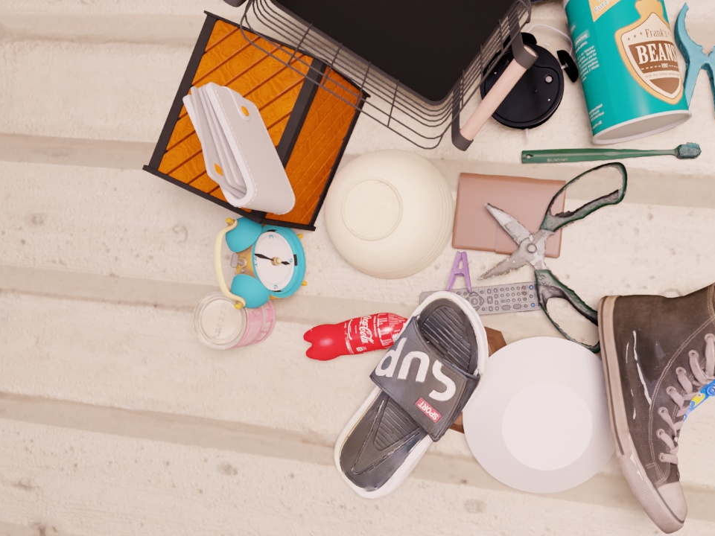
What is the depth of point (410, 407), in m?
0.700
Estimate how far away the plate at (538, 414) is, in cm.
72.2
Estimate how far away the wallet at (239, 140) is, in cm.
60.9
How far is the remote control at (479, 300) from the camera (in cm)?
76.3
